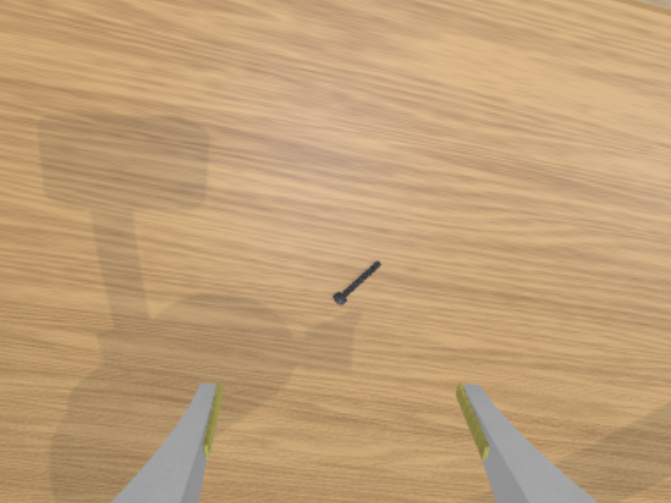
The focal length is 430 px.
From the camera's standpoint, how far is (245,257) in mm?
176

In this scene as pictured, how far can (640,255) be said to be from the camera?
0.647 ft

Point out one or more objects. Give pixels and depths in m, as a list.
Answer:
- bolt (356, 284): 0.184 m

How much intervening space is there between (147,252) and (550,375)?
204 millimetres

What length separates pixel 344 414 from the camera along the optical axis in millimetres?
232

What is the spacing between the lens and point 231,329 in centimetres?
19.5

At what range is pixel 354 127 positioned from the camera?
154 mm

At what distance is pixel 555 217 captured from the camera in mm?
182

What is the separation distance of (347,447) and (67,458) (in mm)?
155

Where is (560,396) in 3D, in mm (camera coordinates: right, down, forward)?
(116, 75, 240)

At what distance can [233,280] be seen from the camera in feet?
0.595

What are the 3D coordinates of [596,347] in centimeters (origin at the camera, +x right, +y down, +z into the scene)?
(12.5, 4.6, 22.3)

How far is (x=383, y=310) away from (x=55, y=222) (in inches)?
5.57

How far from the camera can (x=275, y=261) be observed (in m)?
0.179
